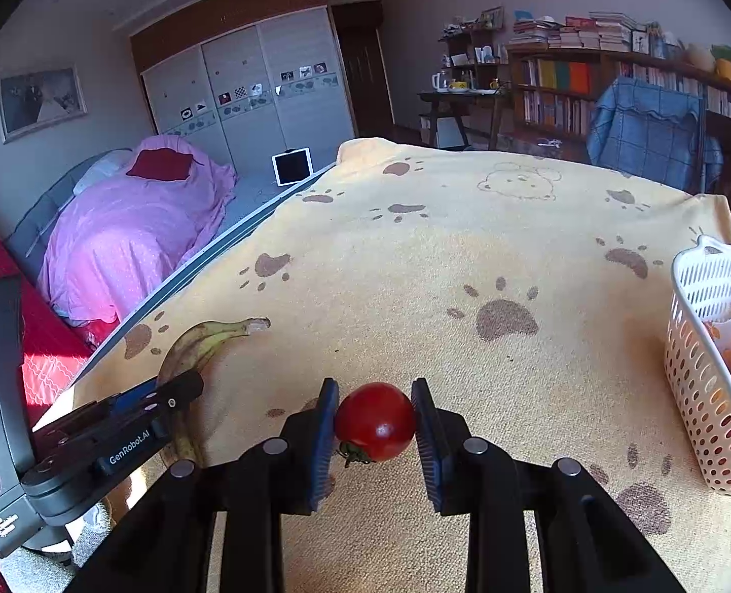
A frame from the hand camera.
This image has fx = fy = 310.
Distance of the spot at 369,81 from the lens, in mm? 4486mm
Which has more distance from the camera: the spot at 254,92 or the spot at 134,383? The spot at 254,92
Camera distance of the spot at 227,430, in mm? 175mm
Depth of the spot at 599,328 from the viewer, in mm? 169mm
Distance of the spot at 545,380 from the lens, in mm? 157mm
